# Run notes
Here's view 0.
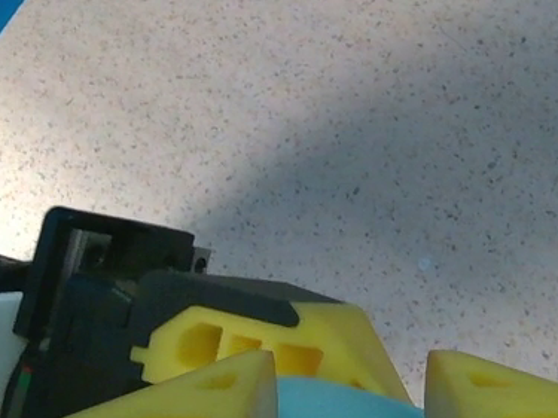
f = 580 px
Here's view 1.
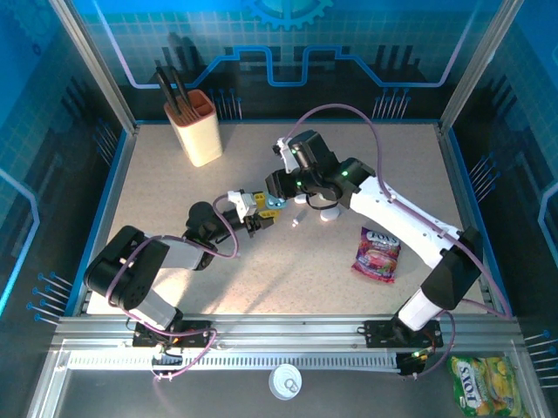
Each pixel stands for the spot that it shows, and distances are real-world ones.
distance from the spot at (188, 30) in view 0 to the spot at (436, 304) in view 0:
0.287 meters.
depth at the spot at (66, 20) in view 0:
0.529 meters.
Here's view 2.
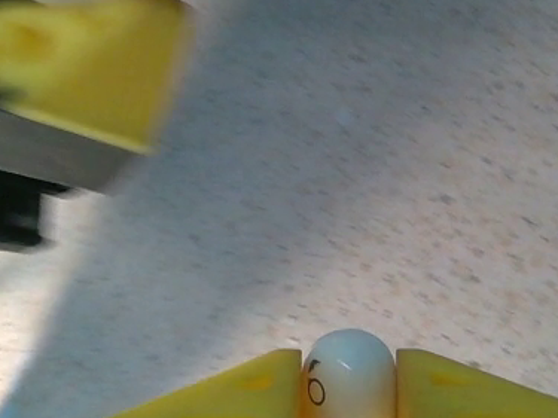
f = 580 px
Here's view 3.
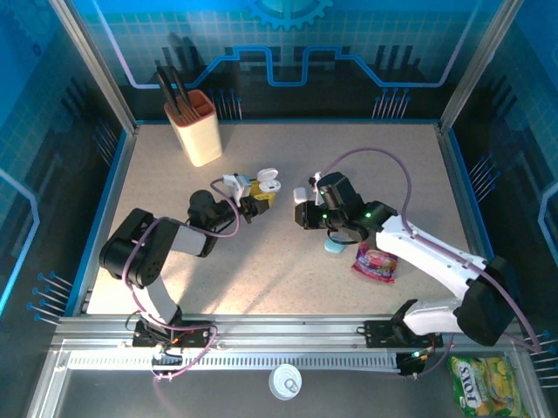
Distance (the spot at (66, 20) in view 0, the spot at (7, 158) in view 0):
0.132 meters.
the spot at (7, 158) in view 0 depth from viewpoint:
0.515 meters.
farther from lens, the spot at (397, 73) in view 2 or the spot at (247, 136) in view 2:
The spot at (247, 136) in view 2.
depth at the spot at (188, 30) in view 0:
0.464 meters.
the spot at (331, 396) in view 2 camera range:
0.088 meters.
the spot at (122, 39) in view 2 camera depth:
0.122 meters.
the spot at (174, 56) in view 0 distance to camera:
0.464 meters.
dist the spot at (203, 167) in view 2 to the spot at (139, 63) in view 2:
0.233 meters.
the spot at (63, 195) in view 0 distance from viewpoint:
0.478 meters.
